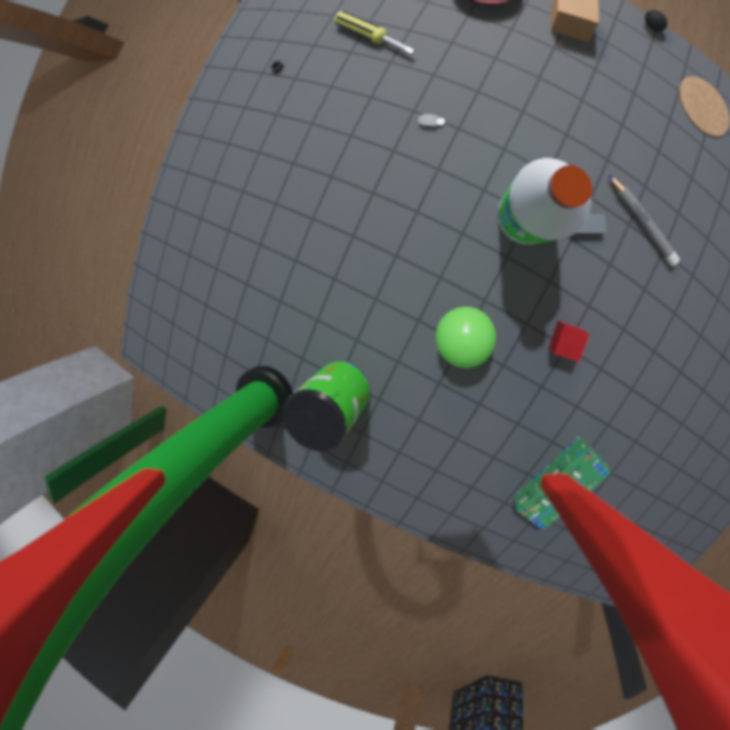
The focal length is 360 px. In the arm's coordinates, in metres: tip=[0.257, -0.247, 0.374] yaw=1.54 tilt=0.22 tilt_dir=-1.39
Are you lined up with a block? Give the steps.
Block: pixel (569, 341)
Spot straight below the gripper: (436, 307)
Gap right in the picture ~ 0.156 m
Gap up in the picture ~ -0.025 m
Picture right, in the arm's axes = (cos(yaw), sin(yaw)) = (cos(1.54), sin(1.54)) = (0.031, 1.000)
Picture up, in the arm's axes = (-sin(yaw), cos(yaw)) = (-1.000, 0.031)
Move = gap right * picture right + gap up * picture up = 0.156 * (0.031, 1.000) + (-0.025) * (-1.000, 0.031) = (0.030, 0.155) m
Goal = tip + move = (0.257, -0.247) + (0.030, 0.155) = (0.287, -0.092) m
Distance to move = sqrt(0.030**2 + 0.155**2) = 0.158 m
Lined up (within 0.02 m)? 0.158 >= 0.02, so no
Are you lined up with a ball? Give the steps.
Ball: pixel (466, 336)
Spot straight below the gripper: (436, 307)
Gap right in the picture ~ 0.035 m
Gap up in the picture ~ -0.020 m
Picture right, in the arm's axes = (cos(yaw), sin(yaw)) = (cos(1.54), sin(1.54)) = (0.031, 1.000)
Picture up, in the arm's axes = (-sin(yaw), cos(yaw)) = (-1.000, 0.031)
Move = gap right * picture right + gap up * picture up = 0.035 * (0.031, 1.000) + (-0.020) * (-1.000, 0.031) = (0.021, 0.034) m
Goal = tip + move = (0.257, -0.247) + (0.021, 0.034) = (0.278, -0.213) m
Distance to move = sqrt(0.021**2 + 0.034**2) = 0.040 m
Lined up (within 0.02 m)? 0.040 >= 0.02, so no
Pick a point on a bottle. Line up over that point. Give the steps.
Bottle: pixel (542, 206)
Spot straight below the gripper: (436, 307)
Gap right in the picture ~ 0.088 m
Gap up in the picture ~ 0.102 m
Picture right, in the arm's axes = (cos(yaw), sin(yaw)) = (cos(1.54), sin(1.54)) = (0.031, 1.000)
Picture up, in the arm's axes = (-sin(yaw), cos(yaw)) = (-1.000, 0.031)
Move = gap right * picture right + gap up * picture up = 0.088 * (0.031, 1.000) + 0.102 * (-1.000, 0.031) = (-0.099, 0.091) m
Goal = tip + move = (0.257, -0.247) + (-0.099, 0.091) = (0.158, -0.156) m
Distance to move = sqrt((-0.099)**2 + 0.091**2) = 0.134 m
Lined up before the move (within 0.02 m)? 0.134 >= 0.02, so no
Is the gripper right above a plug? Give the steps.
Plug: pixel (429, 120)
Spot straight below the gripper: (436, 307)
Gap right in the picture ~ -0.009 m
Gap up in the picture ~ 0.226 m
Picture right, in the arm's axes = (cos(yaw), sin(yaw)) = (cos(1.54), sin(1.54)) = (0.031, 1.000)
Picture up, in the arm's axes = (-sin(yaw), cos(yaw)) = (-1.000, 0.031)
Move = gap right * picture right + gap up * picture up = -0.009 * (0.031, 1.000) + 0.226 * (-1.000, 0.031) = (-0.226, -0.002) m
Goal = tip + move = (0.257, -0.247) + (-0.226, -0.002) = (0.031, -0.249) m
Distance to move = sqrt((-0.226)**2 + (-0.002)**2) = 0.226 m
Lined up (within 0.02 m)? 0.226 >= 0.02, so no
